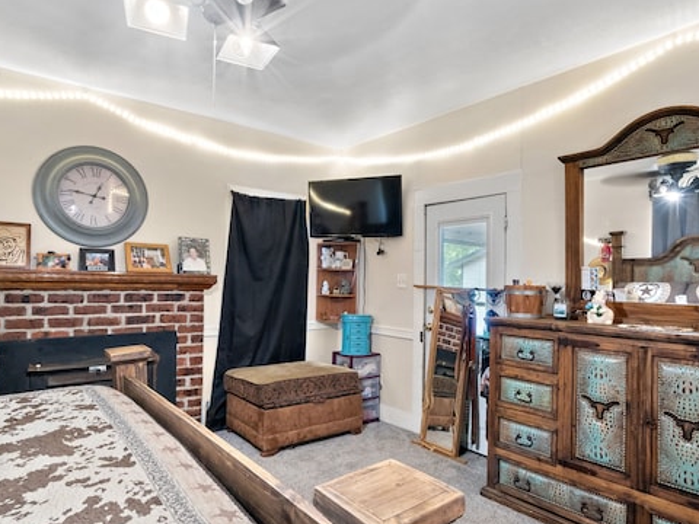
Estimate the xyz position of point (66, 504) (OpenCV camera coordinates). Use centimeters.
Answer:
(-56, 48, 84)

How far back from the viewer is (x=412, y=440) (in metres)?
3.38

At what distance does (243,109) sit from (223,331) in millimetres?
1845

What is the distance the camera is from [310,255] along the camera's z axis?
4.20m

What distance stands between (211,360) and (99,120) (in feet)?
6.62

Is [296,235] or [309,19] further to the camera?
[296,235]

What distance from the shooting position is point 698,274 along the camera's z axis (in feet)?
7.00

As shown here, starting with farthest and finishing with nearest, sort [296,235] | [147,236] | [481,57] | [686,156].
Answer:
[296,235], [147,236], [481,57], [686,156]

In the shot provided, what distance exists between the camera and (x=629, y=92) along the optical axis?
8.09 ft

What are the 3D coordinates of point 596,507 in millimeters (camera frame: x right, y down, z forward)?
(1208, 1201, 2062)

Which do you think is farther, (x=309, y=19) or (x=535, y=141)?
(x=535, y=141)

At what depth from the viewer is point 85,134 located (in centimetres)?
312

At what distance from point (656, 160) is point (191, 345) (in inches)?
131

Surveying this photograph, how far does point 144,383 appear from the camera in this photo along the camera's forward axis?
1980mm

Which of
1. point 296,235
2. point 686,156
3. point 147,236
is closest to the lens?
point 686,156

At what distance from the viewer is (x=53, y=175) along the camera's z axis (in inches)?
117

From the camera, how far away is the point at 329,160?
442 centimetres

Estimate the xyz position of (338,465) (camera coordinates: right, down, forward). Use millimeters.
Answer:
(-75, 1399, 2932)

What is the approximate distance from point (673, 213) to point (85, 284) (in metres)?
3.59

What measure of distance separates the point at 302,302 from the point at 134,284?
1459 mm

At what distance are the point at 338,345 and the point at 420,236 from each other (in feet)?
4.70

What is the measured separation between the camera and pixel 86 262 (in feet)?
9.98

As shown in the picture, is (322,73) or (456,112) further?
(456,112)
